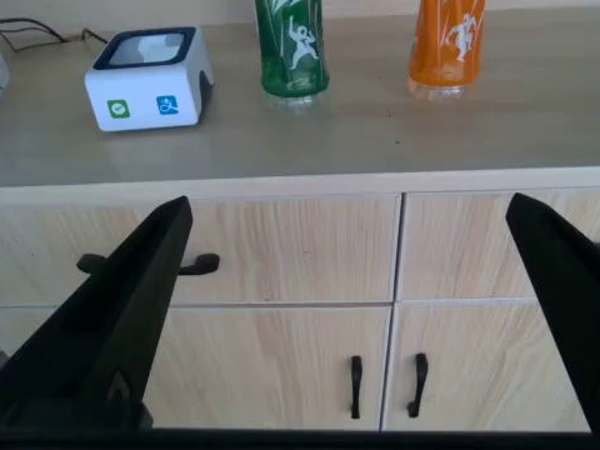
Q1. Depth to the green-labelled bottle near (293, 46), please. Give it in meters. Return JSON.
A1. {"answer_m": 0.356}

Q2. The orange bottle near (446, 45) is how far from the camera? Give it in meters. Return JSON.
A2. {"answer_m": 0.358}

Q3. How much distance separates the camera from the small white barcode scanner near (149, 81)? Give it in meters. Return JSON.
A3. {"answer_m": 0.364}

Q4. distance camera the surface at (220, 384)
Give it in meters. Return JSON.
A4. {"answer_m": 0.516}

